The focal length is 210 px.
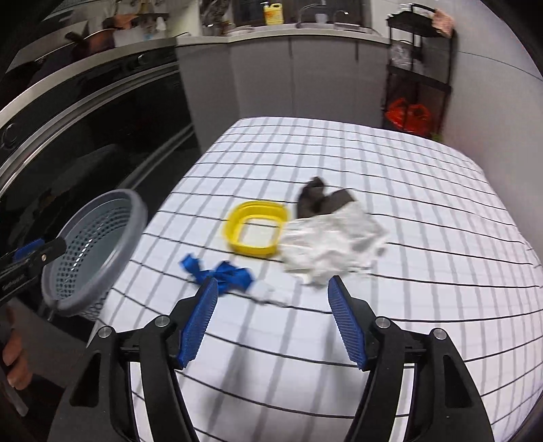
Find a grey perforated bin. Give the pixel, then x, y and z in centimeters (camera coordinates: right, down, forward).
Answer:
(101, 217), at (-38.4, -3.2, 35.2)

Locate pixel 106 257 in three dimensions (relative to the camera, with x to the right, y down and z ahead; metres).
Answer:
(-0.401, 0.062, 0.382)

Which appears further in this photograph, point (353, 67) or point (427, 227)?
point (353, 67)

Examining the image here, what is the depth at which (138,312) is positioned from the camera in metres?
0.19

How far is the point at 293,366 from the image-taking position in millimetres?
149

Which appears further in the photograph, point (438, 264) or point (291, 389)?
point (438, 264)

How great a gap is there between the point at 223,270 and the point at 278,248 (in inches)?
2.50

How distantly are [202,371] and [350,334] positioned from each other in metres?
0.14

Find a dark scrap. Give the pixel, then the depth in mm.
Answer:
(319, 197), 225 mm

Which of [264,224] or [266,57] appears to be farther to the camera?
[266,57]

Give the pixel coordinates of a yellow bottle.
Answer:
[273,13]

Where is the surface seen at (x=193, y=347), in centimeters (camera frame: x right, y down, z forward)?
(-3.2, 4.7, 7.2)

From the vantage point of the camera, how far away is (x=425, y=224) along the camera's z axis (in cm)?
23.7

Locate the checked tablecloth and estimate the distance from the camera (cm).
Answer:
(407, 190), 28.7 cm

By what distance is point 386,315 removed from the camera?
16.8cm

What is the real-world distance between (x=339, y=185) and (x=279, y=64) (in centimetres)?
105.1

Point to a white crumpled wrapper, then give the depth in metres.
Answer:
(333, 241), 0.190 metres

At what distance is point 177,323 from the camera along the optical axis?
7.4 centimetres

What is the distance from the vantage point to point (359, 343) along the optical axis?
0.07 m

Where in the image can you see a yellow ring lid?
[255,231]

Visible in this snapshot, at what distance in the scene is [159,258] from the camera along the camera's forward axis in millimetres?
238

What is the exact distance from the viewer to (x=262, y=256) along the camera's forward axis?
0.23 m

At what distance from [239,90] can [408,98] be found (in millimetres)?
1003
